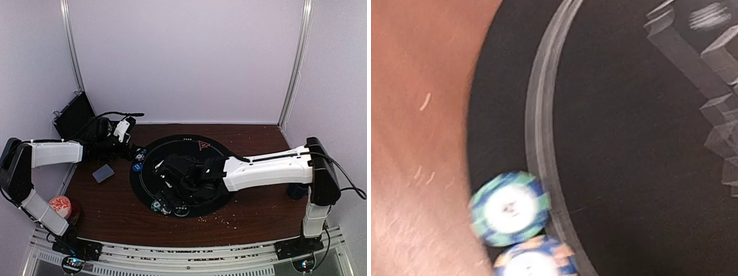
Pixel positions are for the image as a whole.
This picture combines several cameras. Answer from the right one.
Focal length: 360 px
1. depth of the spot at x=726, y=182
Use centimetres.
Around 21.3cm.
2. Tell me how far into the scene the spot at x=735, y=270 sits, measured from the camera. Use centimetres.
Depth: 19.7cm.
3. In this picture, how far from the camera is the orange-and-blue chip at x=534, y=272? Use centimetres.
The depth is 19.8cm.
4. i need the depth for the spot at x=508, y=260
Use centimetres.
Depth: 20.1cm.
5. How far does the spot at x=583, y=143 lie from the point of view of this shot? Use centimetres.
Close to 22.3cm.
